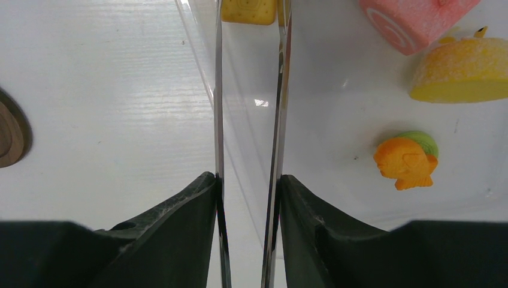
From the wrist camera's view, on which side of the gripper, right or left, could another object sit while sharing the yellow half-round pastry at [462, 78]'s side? right
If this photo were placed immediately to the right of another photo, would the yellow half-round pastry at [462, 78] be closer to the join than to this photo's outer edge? no
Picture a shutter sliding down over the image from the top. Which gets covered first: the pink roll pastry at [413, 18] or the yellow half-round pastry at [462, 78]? the pink roll pastry
